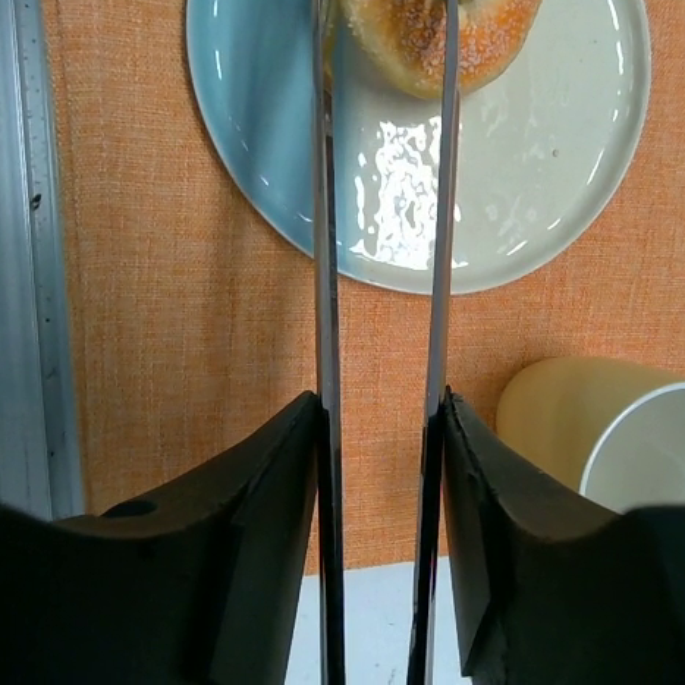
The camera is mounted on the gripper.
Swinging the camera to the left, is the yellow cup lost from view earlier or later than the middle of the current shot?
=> earlier
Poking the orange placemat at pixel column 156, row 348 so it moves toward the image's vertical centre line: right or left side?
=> left
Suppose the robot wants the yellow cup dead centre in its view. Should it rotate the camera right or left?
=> right
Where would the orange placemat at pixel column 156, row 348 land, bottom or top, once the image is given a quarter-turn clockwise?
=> top
